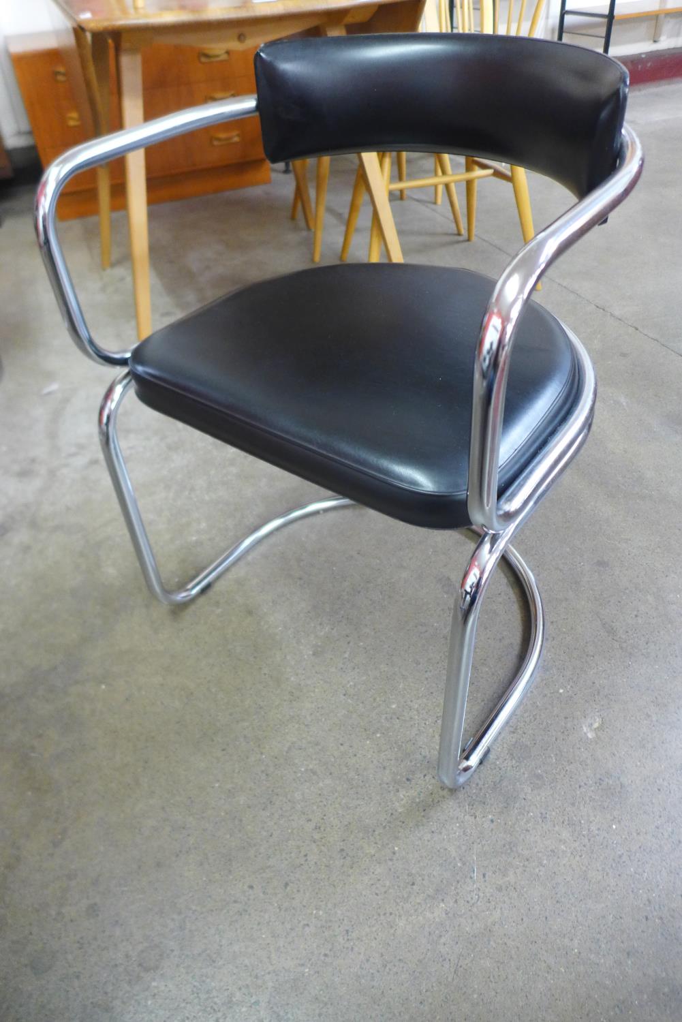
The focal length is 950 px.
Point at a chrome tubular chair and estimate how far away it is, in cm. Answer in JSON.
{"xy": [394, 330], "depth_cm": 107.0}
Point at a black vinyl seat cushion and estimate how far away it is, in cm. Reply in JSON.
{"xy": [360, 380], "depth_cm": 99.6}
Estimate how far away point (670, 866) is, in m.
1.066
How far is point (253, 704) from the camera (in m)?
1.265
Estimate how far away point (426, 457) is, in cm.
89.2
